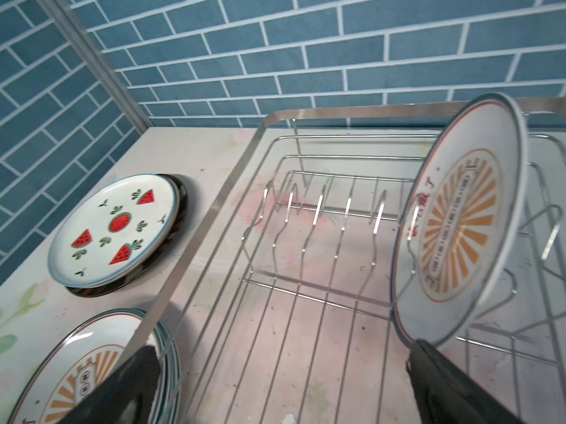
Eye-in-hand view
<question>Suppose you trimmed away the left half of the picture. Would most of the plate at (115, 229) remain?
(1) no
(2) yes</question>
<answer>1</answer>
<question>Moving sideways, through which edge could the plate at (115, 229) leave the frame only after the longer trip: left or right?
(1) left
(2) right</question>
<answer>2</answer>
